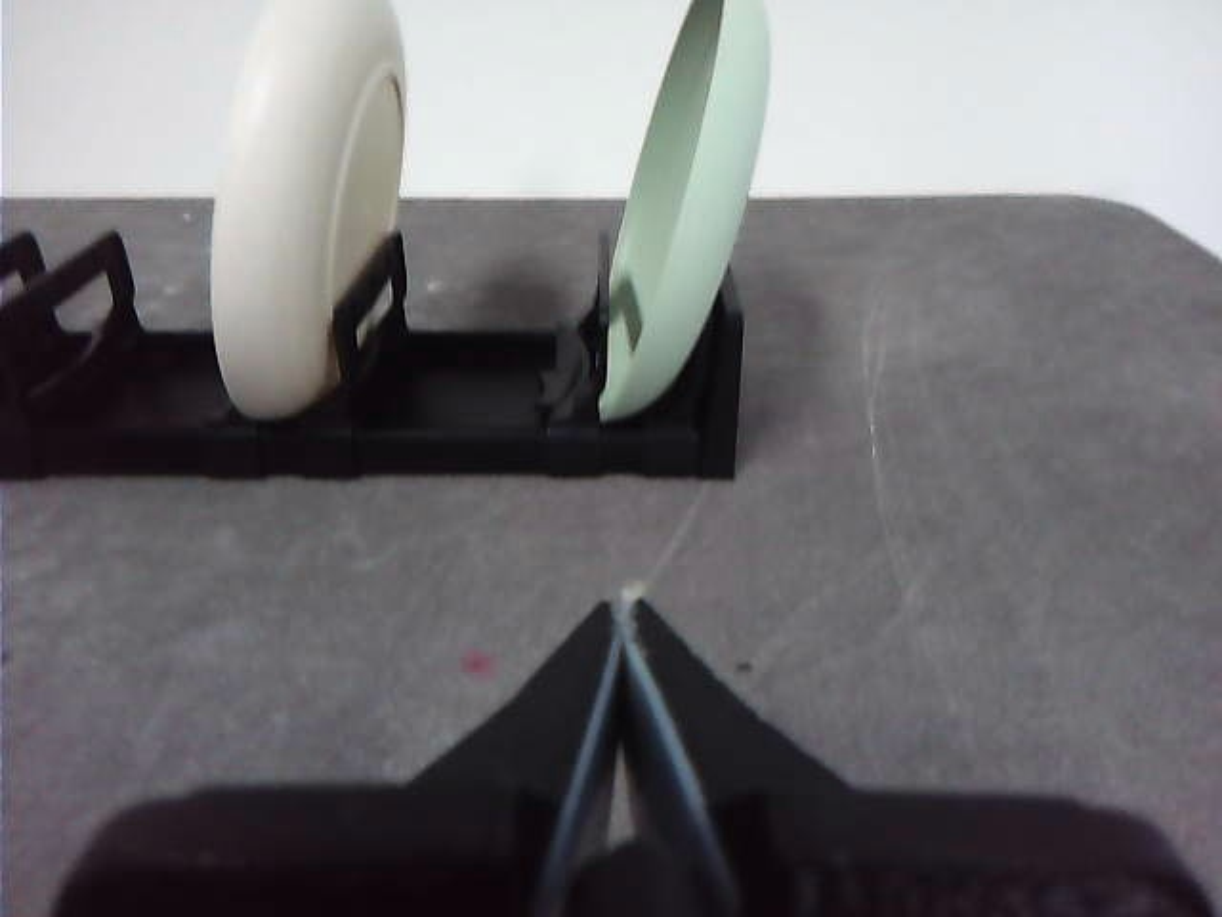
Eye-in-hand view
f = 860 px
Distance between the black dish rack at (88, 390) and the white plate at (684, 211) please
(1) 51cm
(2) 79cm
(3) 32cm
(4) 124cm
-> (3) 32cm
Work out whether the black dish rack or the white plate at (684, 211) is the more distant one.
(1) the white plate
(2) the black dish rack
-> (2) the black dish rack
